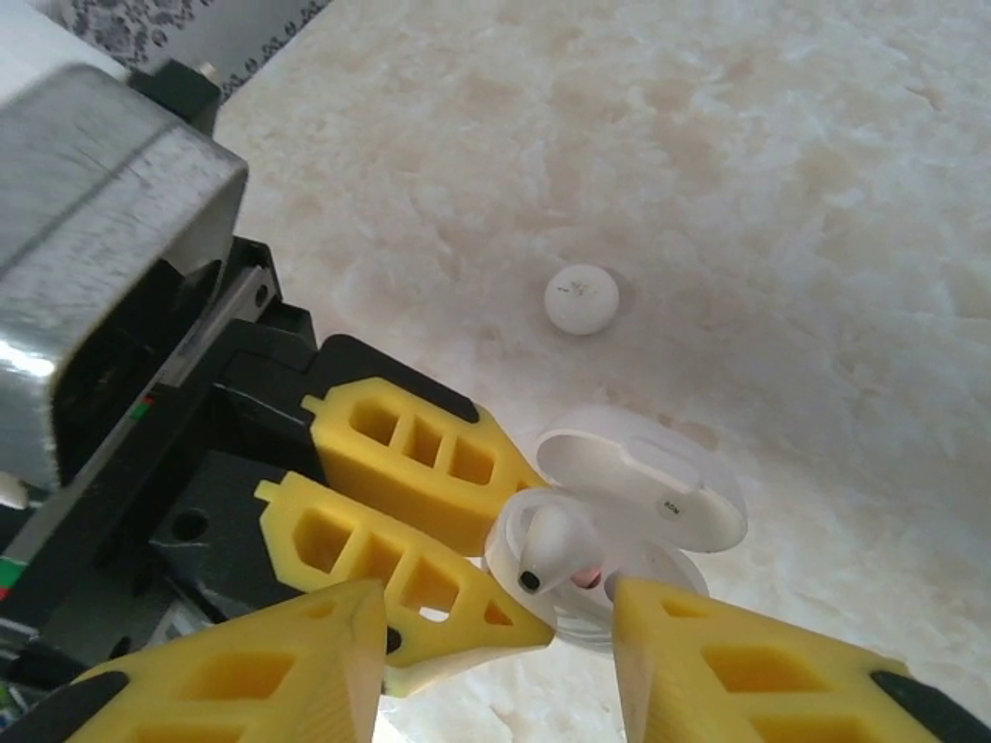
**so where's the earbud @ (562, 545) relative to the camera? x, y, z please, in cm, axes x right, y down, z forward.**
(1.2, 3.1, 11.1)

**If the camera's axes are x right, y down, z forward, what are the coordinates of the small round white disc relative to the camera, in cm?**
(5.7, -5.6, 40.2)

